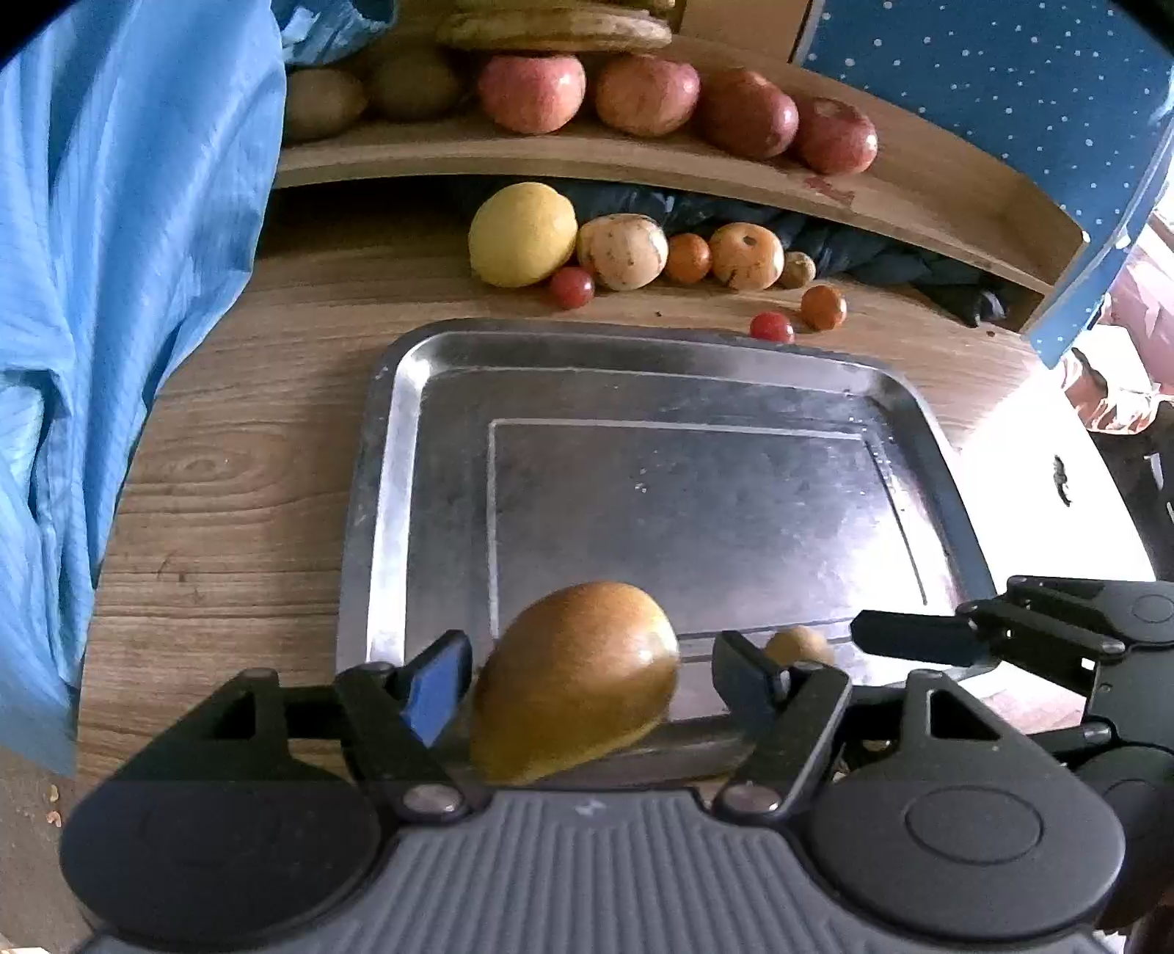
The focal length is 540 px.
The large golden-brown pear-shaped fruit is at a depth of 13.3 centimetres.
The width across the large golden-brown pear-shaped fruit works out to 6.1 centimetres.
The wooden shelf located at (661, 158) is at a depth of 27.6 centimetres.
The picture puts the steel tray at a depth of 19.4 centimetres.
